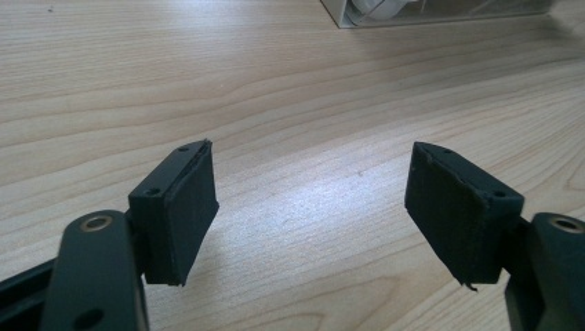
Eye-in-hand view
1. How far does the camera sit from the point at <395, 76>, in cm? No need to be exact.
21 cm
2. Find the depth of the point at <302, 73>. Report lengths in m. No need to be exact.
0.19 m
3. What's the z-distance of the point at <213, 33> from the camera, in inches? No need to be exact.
8 in
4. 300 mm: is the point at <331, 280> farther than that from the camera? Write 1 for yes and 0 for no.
0
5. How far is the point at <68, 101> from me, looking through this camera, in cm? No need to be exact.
15 cm
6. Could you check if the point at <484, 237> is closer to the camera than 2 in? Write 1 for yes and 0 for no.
0
